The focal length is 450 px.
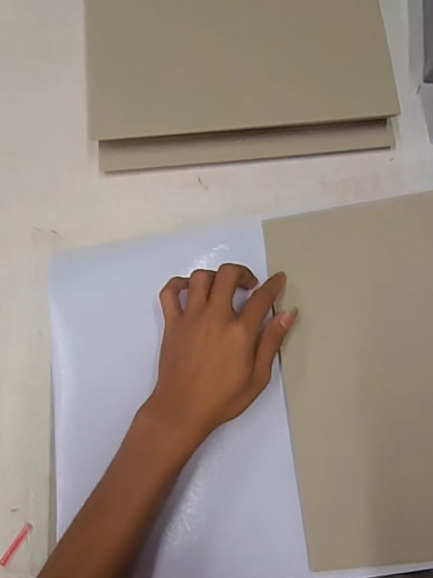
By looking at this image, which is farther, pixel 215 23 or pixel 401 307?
pixel 215 23

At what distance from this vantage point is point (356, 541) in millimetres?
347

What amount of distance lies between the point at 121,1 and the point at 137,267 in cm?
27.7

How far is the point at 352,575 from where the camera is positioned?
0.343 meters

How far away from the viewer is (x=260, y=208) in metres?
0.473

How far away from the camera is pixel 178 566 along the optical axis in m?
0.366

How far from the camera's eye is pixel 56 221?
472mm

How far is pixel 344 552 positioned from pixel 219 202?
0.342 m

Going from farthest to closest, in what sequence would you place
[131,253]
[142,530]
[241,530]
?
1. [131,253]
2. [241,530]
3. [142,530]

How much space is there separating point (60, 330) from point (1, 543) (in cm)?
19.2

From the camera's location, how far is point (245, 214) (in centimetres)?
47.2

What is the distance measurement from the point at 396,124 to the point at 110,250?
329 mm

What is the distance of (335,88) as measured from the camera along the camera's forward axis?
48.7cm

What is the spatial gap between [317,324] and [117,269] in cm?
20.1

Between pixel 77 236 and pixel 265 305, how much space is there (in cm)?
21.5

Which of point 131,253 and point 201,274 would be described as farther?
point 131,253

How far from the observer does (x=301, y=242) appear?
0.422 m

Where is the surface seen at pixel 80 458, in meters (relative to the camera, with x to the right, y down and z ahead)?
(-0.120, 0.151, 0.398)

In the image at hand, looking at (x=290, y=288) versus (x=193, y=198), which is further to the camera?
(x=193, y=198)

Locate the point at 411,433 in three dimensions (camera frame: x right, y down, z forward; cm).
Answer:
(16.4, 12.1, 36.7)

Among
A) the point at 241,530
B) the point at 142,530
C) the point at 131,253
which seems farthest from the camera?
the point at 131,253

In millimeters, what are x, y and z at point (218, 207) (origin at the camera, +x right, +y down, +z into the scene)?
(2, -83, 476)

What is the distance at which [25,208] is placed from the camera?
0.479 metres
